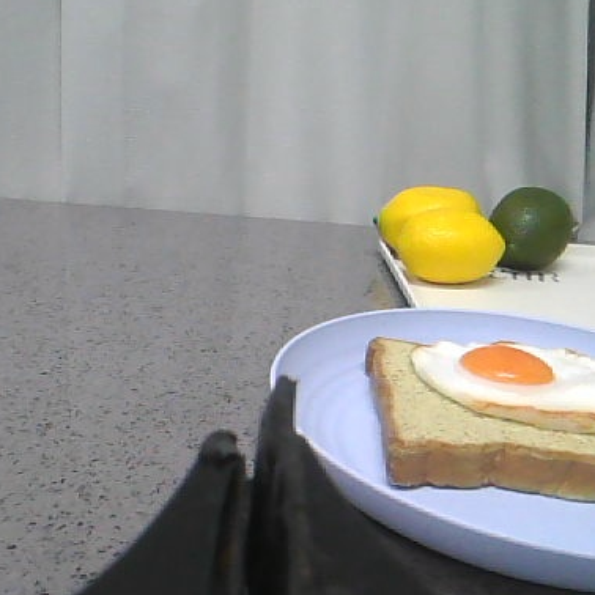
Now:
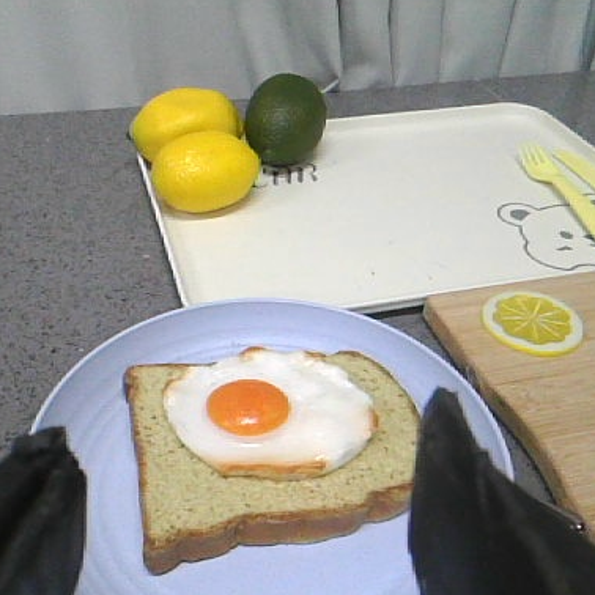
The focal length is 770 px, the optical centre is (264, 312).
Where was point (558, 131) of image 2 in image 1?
out of view
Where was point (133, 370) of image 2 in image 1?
[378, 340]
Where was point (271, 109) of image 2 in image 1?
[519, 207]
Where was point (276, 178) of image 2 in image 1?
[515, 276]
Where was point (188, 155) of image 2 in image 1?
[435, 220]
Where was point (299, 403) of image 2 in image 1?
[566, 375]
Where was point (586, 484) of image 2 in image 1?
out of view
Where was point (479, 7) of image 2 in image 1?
out of view
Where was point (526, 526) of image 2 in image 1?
on the gripper
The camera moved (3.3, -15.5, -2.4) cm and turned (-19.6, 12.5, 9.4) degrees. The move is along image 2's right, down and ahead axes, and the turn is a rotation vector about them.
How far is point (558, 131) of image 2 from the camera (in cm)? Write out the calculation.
In image 1: out of view, so can't triangulate
Depth ~ 69.3 cm
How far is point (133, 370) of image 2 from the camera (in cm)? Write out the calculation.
In image 1: (378, 340)
Lens distortion: small
Corrected for the turn = (378, 340) rotated by (19.6, -12.5, -9.4) degrees = (190, 64)
Shift in y = 64 - 370 = -306 px
Pixels from centre = 64 - 312 = -248 px
Depth = (focal length * move down - pixels from centre * move ahead) / shift = (770 * (-15.5) - (-248) * (-2.4)) / (-306) = (-11935 - 595.2) / (-306) = -12530.2 / (-306) = 40.9 cm
